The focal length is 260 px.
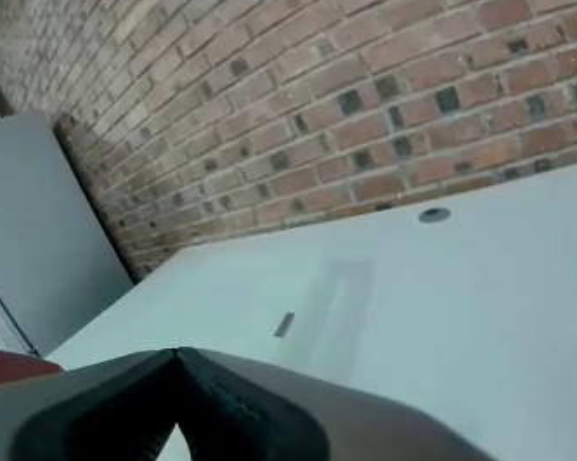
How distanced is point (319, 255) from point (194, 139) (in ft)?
1.462

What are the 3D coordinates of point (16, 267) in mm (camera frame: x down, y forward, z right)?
(140, 543, -866)

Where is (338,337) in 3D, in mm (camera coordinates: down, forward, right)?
(129, 329, 66)

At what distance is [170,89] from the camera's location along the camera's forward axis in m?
0.602

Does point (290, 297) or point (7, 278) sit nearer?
point (290, 297)

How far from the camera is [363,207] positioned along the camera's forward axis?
62.7 centimetres

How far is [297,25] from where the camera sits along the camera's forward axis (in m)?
0.473

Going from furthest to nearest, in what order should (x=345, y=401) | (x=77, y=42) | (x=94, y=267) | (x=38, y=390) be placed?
(x=94, y=267)
(x=77, y=42)
(x=345, y=401)
(x=38, y=390)

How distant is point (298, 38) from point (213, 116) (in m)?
0.273

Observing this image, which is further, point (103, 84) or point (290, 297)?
point (103, 84)

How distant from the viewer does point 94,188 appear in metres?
0.888

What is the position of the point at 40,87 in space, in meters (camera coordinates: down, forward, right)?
(-0.665, 0.706, -1.025)

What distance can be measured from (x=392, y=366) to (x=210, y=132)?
620 mm

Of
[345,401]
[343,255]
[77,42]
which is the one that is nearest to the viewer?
[345,401]

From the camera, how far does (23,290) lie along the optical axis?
55.4cm

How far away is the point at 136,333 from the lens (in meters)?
0.445

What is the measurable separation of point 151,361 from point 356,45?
0.592m

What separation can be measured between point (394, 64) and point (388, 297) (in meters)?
0.413

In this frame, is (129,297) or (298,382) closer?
(298,382)

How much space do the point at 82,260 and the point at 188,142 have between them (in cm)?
63.6

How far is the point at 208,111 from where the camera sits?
0.611 metres

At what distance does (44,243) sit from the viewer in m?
0.649

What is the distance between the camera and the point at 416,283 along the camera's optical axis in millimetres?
367
